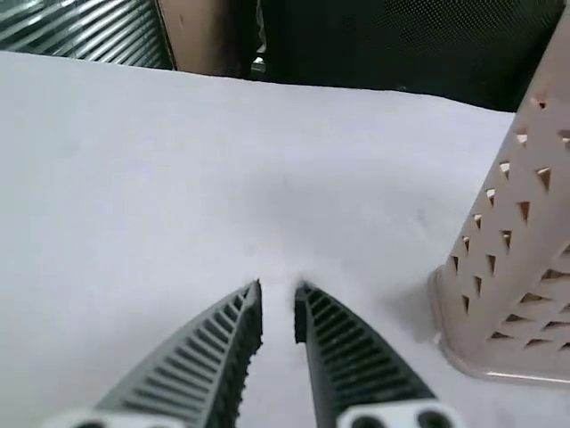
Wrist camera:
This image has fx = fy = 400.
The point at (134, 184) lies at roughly 26 centimetres from the camera.
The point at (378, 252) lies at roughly 24 centimetres from the camera.
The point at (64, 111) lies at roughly 30 centimetres from the camera.
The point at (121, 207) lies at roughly 25 centimetres from the camera.
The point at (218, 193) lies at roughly 26 centimetres from the camera.
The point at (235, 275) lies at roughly 23 centimetres from the camera.
